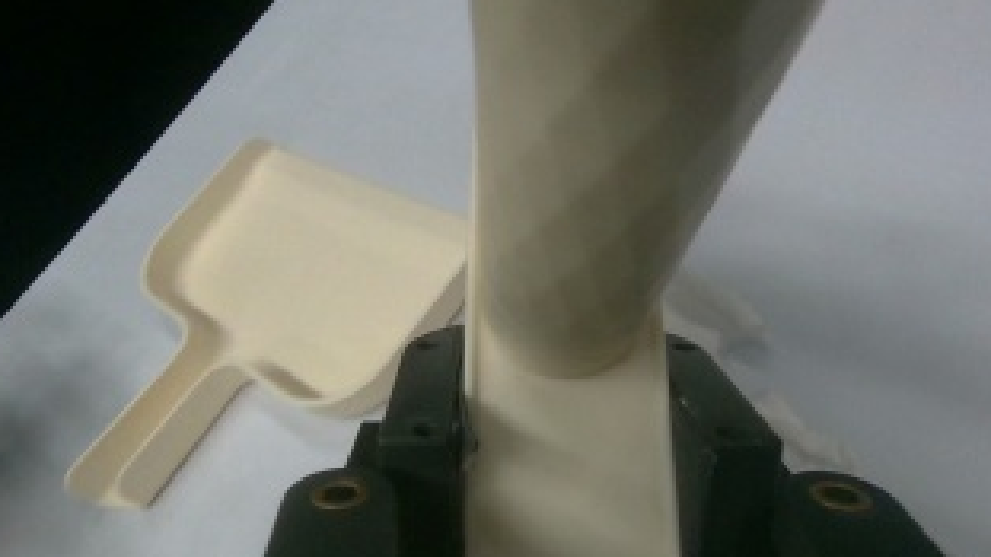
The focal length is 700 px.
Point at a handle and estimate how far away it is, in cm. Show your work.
Position in the image: (135, 453)
Endpoints: (98, 501), (215, 354)
Span in pixels = √((215 − 98)² + (501 − 354)²) = 188 px
Actual span ≈ 7.6 cm
Distance from the camera = focal length × actual span / span in pixels = 700 × 7.6 / 188 = 28.3 cm
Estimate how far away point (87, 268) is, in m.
0.391
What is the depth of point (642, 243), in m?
0.064
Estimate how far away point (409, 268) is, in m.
0.288
